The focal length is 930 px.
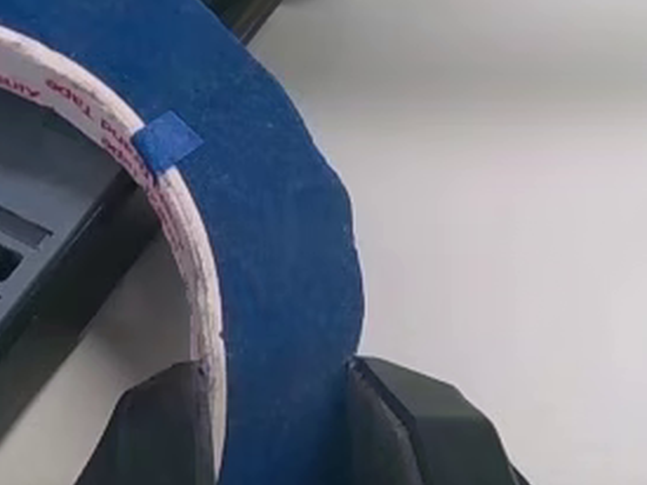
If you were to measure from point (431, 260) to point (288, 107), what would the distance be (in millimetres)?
31

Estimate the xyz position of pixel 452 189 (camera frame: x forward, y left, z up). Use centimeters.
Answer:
(13.8, -1.8, 0.7)

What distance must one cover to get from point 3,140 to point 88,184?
0.013 meters

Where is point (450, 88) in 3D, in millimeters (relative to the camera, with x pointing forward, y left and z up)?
(149, -19, 23)

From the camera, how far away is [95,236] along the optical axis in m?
0.117

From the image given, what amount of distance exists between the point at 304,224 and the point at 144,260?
29mm

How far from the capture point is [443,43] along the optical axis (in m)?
0.154

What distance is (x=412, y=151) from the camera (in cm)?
14.2

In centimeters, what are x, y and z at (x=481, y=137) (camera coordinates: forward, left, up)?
(14.4, -2.3, 1.5)

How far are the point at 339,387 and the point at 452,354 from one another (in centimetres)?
2.5

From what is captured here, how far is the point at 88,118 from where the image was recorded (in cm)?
11.4

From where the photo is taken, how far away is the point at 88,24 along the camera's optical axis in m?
0.114

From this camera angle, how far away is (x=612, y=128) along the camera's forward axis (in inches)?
5.73

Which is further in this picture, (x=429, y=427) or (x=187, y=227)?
(x=187, y=227)

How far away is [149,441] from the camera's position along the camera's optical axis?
7.9cm

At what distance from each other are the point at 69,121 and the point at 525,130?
0.067 m

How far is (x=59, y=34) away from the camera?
0.113 m

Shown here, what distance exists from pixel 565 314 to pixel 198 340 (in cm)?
5.2

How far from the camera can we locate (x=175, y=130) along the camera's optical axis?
11.0cm
